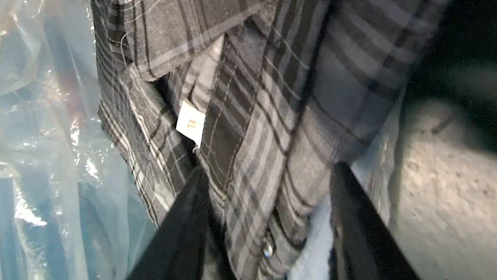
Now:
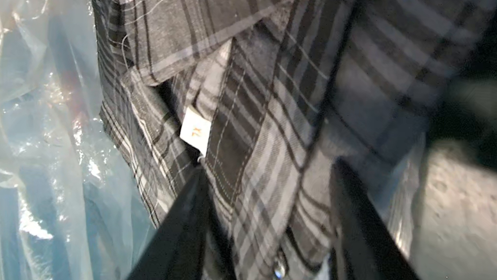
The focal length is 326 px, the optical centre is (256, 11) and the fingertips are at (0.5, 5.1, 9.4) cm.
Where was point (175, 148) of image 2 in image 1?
[171, 141]
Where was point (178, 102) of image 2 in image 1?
[174, 96]
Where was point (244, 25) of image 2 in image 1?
[234, 22]
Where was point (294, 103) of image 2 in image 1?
[279, 92]
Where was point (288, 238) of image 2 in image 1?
[275, 219]
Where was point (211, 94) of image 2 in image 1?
[205, 87]
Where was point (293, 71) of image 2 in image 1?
[278, 63]
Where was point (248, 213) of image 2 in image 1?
[240, 198]
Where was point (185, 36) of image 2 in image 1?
[181, 33]
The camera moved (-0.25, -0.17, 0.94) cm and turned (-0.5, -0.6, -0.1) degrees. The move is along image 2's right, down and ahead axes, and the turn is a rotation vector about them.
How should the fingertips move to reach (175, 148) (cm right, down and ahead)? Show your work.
Same point in image 1: (171, 141)
Lens distortion: small
Corrected for the turn = (171, 141) rotated by (0.5, 0.6, 0.1) degrees = (175, 137)
Disparity in y = 137 - 148 = -11 px
Pixels from centre = 137 - 11 = 126 px
Depth = (focal length * move down - pixels from centre * move ahead) / disparity = (326 * (-0.17) - 126 * 0.94) / (-11) = (-55.42 - 118.44) / (-11) = -173.86 / (-11) = 15.8 cm
Right of the camera ~ -3.9 cm
Down from the camera ~ 6.2 cm
From the fingertips = (right, down, depth) - fingertips = (-3.9, 6.2, 15.8) - (0.5, 5.1, 9.4) = (-4.4, 1.1, 6.4) cm
Between the fingers? no
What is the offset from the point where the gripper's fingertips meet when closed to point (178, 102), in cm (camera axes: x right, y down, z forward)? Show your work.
Same point in image 1: (174, 96)
Lens distortion: small
Corrected for the turn = (174, 96) rotated by (0.5, 0.6, 0.1) degrees = (178, 93)
Disparity in y = 93 - 102 = -9 px, too small to triangulate
Depth ~ 14.9 cm
Right of the camera ~ -3.5 cm
Down from the camera ~ 3.9 cm
From the fingertips = (right, down, depth) - fingertips = (-3.5, 3.9, 14.9) - (0.5, 5.1, 9.4) = (-4.0, -1.2, 5.5) cm
Between the fingers? no
